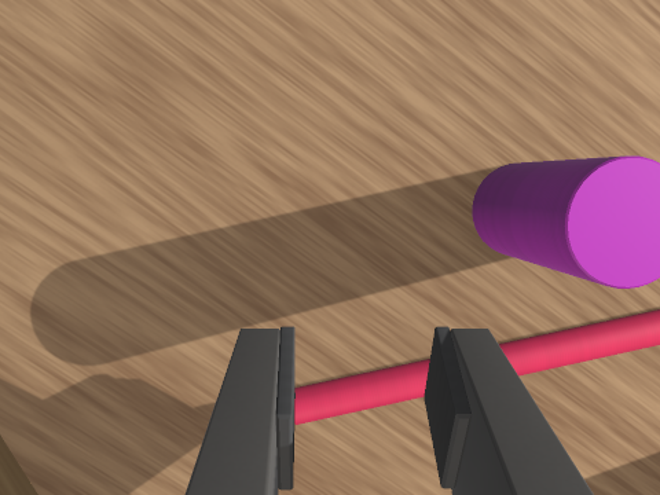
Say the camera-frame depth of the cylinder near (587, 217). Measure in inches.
3.8 in
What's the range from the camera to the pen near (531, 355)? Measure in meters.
0.135 m
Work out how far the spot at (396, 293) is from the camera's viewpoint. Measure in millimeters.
138 mm
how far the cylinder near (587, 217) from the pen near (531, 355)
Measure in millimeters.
48 mm
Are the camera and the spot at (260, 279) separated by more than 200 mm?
no
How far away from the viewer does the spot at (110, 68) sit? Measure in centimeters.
12.7 cm
